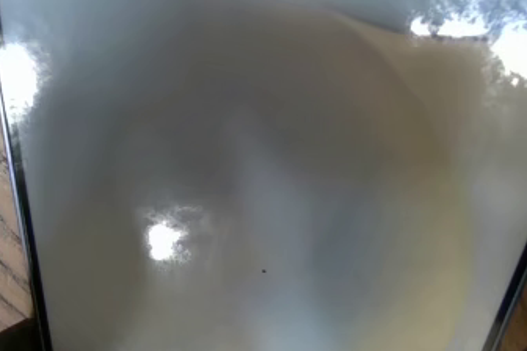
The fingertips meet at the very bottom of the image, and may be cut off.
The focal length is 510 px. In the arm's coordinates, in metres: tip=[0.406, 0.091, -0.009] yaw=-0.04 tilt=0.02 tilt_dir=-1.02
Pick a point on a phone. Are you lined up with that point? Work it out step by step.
Phone: pixel (306, 61)
Spot straight below the gripper: (300, 346)
Error right in the image ≈ 0.000 m
Error up in the image ≈ 0.055 m
Image right, in the arm's axes = (cos(yaw), sin(yaw)) = (cos(-0.04), sin(-0.04)) = (0.999, -0.040)
Image up, in the arm's axes = (-sin(yaw), cos(yaw)) = (0.040, 0.999)
Move = error right × image right + error up × image up = 0.000 × (0.999, -0.040) + 0.055 × (0.040, 0.999) = (0.002, 0.055) m
Target = tip + move = (0.406, 0.091) + (0.002, 0.055) = (0.408, 0.146) m
Distance to move = √(0.002² + 0.055²) = 0.055 m
Lined up (within 0.02 m)? 0.055 ≥ 0.02, so no
